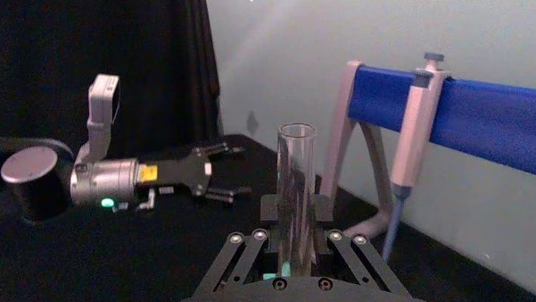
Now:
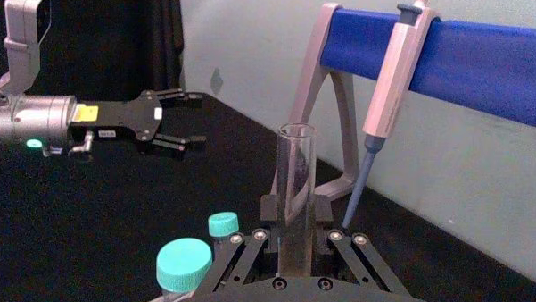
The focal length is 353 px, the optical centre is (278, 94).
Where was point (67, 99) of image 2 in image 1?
[132, 162]
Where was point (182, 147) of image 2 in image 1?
[231, 199]
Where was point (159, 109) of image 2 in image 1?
[208, 165]
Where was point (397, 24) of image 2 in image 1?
[412, 87]
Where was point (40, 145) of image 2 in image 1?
[112, 203]
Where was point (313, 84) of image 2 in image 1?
[344, 133]
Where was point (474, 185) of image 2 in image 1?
[505, 221]
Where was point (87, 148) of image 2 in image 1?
[151, 205]
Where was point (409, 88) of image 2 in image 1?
[430, 140]
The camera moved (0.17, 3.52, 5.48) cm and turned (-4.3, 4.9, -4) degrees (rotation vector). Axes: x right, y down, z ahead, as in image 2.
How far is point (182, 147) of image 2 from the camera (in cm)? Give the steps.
Same point in image 1: (231, 199)
Lens distortion: small
Without the rotation = (231, 199) rotated by (4.3, -4.9, 4) degrees = (195, 168)
Shift in y = 168 − 147 = 21 px
Pixels from centre = 168 − 94 = 74 px
Depth = (focal length × move down − pixels from centre × move ahead) ÷ shift = (353 × 3.52 − 74 × 5.48) ÷ 21 = (1242.56 − 405.52) ÷ 21 = 837.04 ÷ 21 = 39.9 cm
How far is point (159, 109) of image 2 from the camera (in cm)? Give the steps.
Same point in image 1: (208, 165)
Lens distortion: small
Without the rotation = (208, 165) rotated by (4.3, -4.9, 4) degrees = (173, 133)
Shift in y = 133 − 109 = 24 px
Pixels from centre = 133 − 94 = 39 px
Depth = (focal length × move down − pixels from centre × move ahead) ÷ shift = (353 × 3.52 − 39 × 5.48) ÷ 24 = (1242.56 − 213.72) ÷ 24 = 1028.84 ÷ 24 = 42.9 cm
